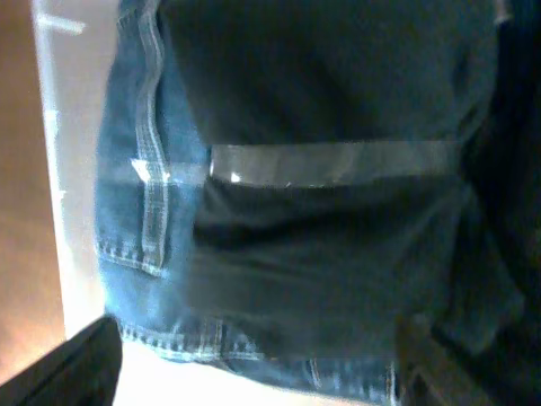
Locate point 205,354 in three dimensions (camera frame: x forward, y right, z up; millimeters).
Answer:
(193, -35, -81)

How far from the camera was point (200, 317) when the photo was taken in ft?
0.626

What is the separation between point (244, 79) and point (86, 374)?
0.127m

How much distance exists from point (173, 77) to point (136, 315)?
0.134 metres

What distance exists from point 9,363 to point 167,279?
62.3cm

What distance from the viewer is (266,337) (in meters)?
0.185

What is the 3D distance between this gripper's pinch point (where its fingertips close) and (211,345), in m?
0.107

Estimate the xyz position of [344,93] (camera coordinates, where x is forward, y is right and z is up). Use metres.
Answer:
(0.151, 0.030, 0.045)

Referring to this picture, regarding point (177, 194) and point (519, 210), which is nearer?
point (519, 210)

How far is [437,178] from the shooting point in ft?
0.499

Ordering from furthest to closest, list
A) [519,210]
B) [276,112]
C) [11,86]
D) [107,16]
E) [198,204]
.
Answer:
[11,86]
[107,16]
[198,204]
[276,112]
[519,210]

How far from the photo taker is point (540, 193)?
13.0 cm

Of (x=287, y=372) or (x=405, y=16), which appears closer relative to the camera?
(x=405, y=16)

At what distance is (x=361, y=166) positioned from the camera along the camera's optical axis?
0.512 feet

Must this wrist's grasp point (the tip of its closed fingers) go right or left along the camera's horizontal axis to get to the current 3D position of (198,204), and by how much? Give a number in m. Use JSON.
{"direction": "left", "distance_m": 0.029}

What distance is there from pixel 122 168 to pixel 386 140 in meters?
0.137

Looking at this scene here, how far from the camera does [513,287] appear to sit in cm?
13.6

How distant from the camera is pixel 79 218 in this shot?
224 millimetres

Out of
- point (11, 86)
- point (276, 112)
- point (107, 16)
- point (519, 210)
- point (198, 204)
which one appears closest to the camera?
point (519, 210)

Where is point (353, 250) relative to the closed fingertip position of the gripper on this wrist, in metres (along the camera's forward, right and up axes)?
(0.062, 0.042, 0.014)

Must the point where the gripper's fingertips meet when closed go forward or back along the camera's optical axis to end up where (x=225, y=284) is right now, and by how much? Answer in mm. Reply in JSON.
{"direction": "forward", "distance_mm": 85}

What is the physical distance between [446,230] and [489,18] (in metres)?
0.079

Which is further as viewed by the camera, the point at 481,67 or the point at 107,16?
the point at 107,16

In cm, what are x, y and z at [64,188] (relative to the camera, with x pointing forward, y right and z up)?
(22.1, -13.1, 0.9)

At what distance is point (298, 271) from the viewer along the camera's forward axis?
0.541 ft

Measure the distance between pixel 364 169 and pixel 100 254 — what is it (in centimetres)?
15.7

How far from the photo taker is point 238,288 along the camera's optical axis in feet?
0.583
